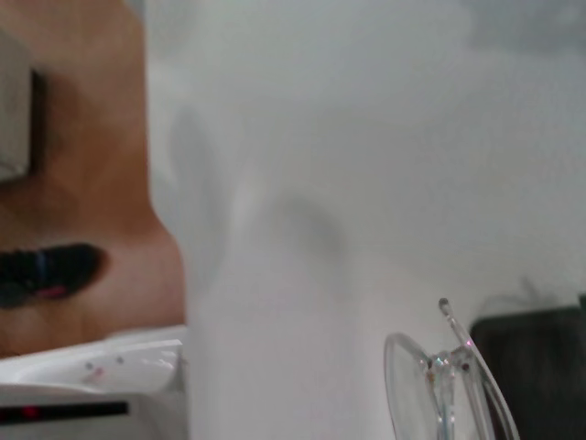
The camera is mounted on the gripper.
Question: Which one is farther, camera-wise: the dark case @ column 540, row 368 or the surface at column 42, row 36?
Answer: In terms of distance to the camera, between the dark case @ column 540, row 368 and the surface at column 42, row 36 the larger belongs to the surface at column 42, row 36.

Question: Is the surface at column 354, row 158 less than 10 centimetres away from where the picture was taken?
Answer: no

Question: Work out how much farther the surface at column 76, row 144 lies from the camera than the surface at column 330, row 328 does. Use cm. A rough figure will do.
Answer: Along the viewing axis, the surface at column 76, row 144 lies beyond the surface at column 330, row 328 by 80 centimetres.

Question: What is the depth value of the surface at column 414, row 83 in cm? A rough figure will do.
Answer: The estimated depth of the surface at column 414, row 83 from the camera is 37 centimetres.

